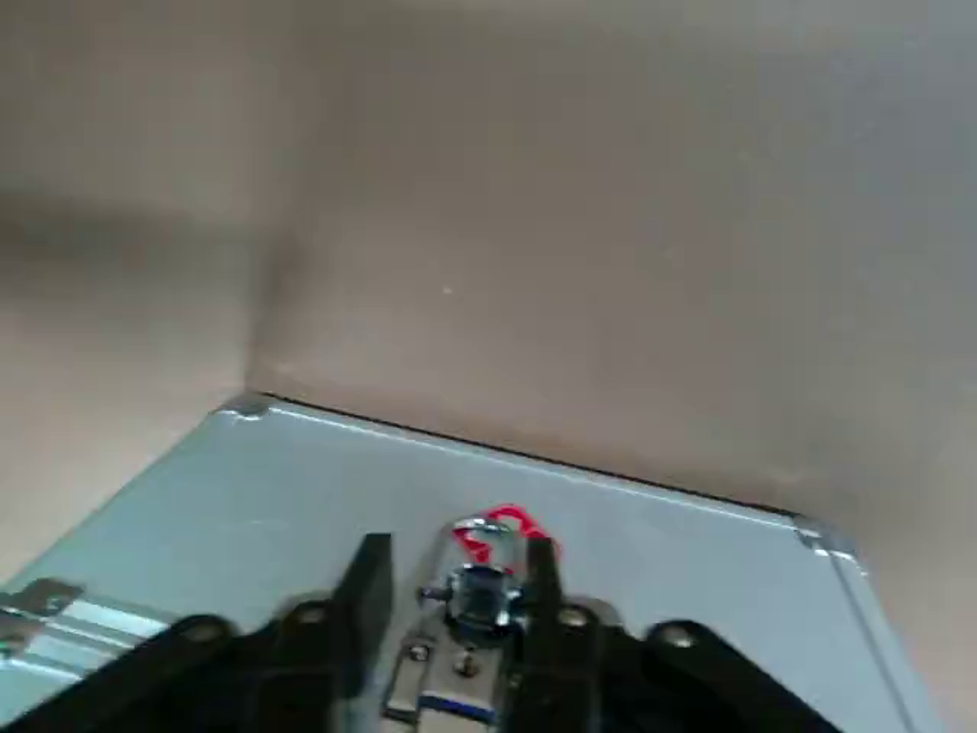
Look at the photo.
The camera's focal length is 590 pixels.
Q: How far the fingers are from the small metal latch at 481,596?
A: 0.4 inches
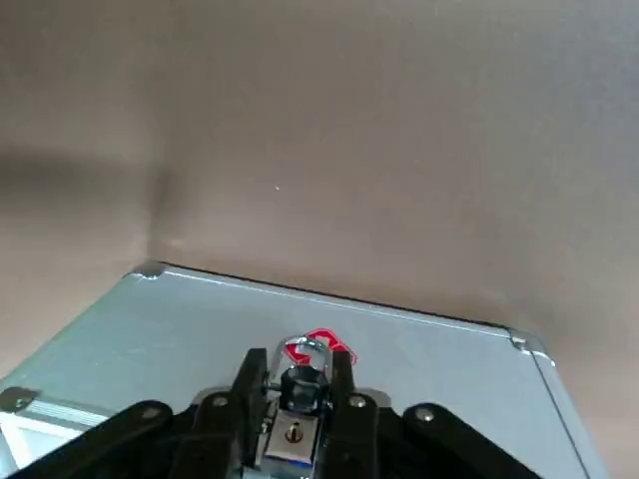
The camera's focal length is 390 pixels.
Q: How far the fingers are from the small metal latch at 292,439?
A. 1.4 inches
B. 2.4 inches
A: A.
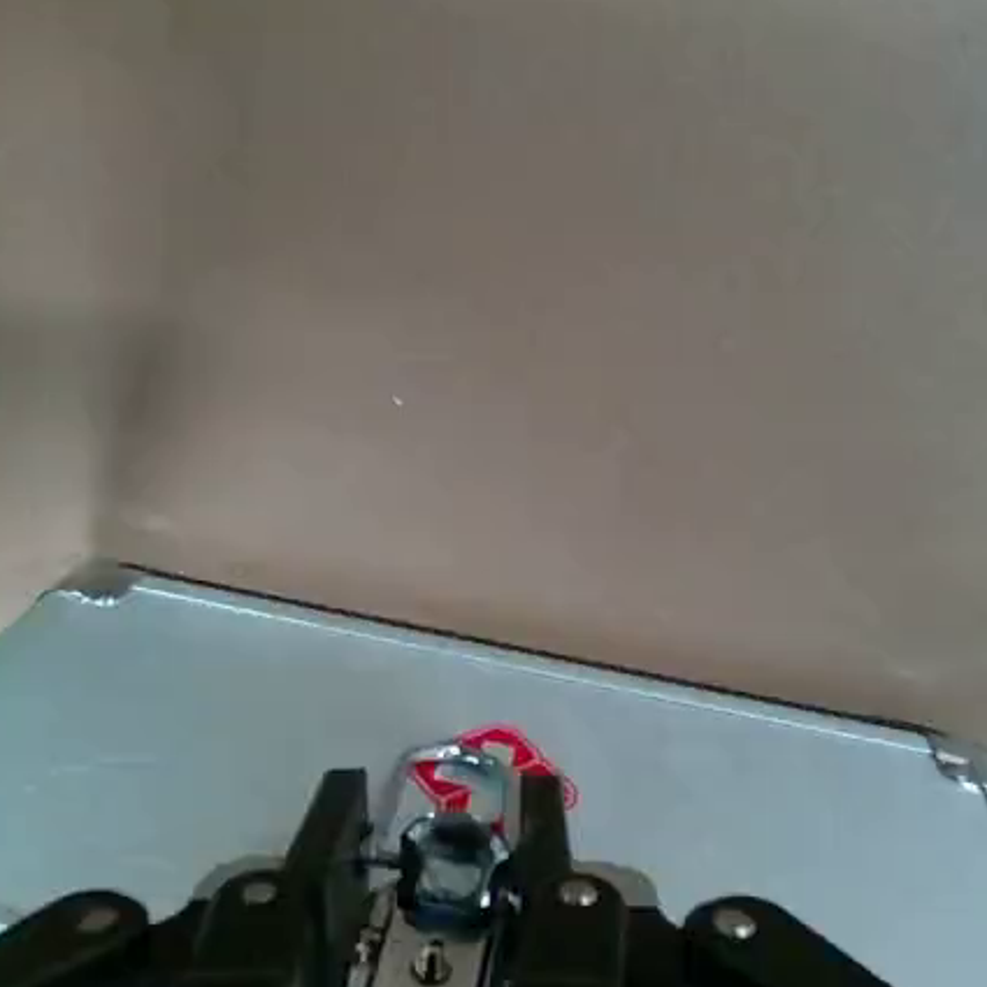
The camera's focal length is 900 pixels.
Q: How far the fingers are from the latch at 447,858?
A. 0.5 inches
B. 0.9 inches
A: B.
